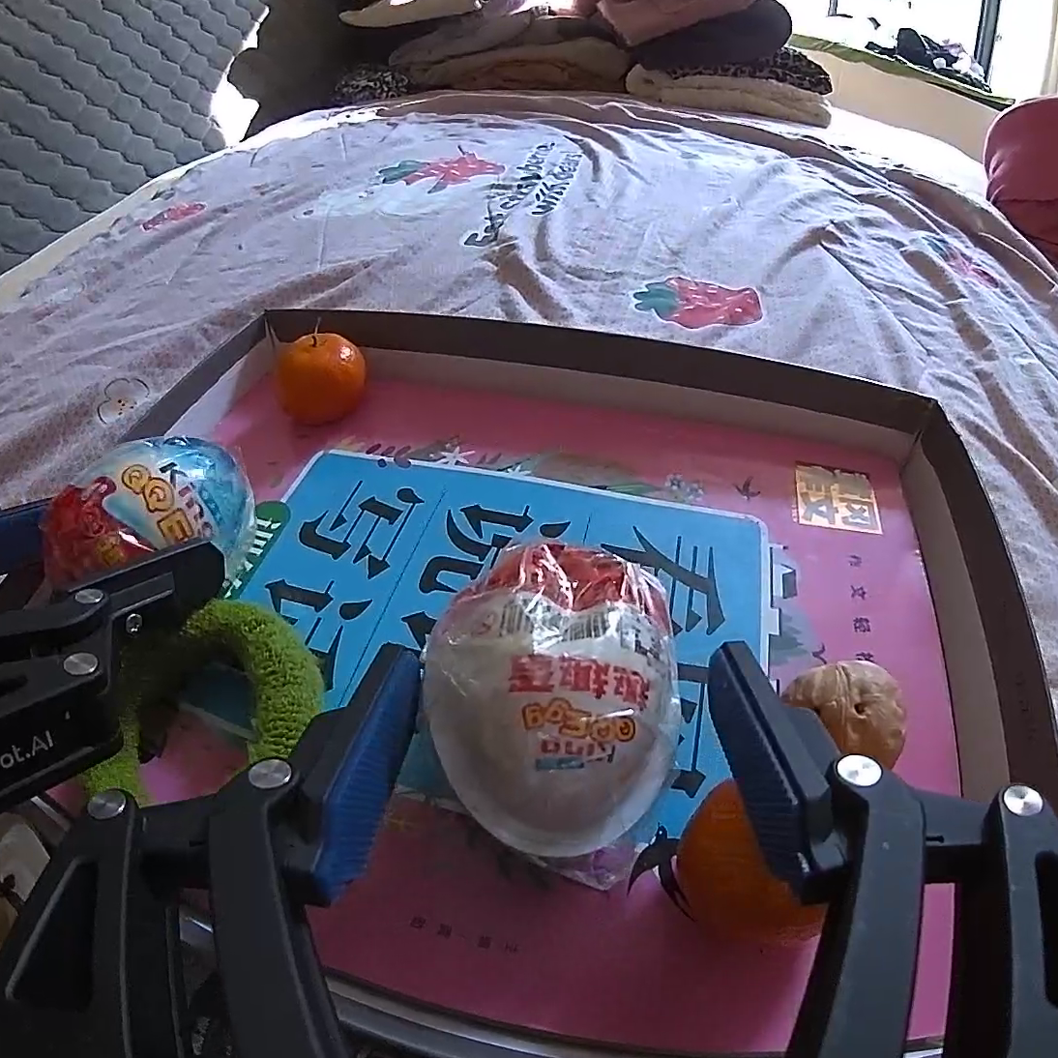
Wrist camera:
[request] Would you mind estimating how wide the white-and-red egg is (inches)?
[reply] 1.9
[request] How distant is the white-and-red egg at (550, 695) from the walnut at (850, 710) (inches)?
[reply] 2.7
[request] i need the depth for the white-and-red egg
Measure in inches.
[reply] 3.8
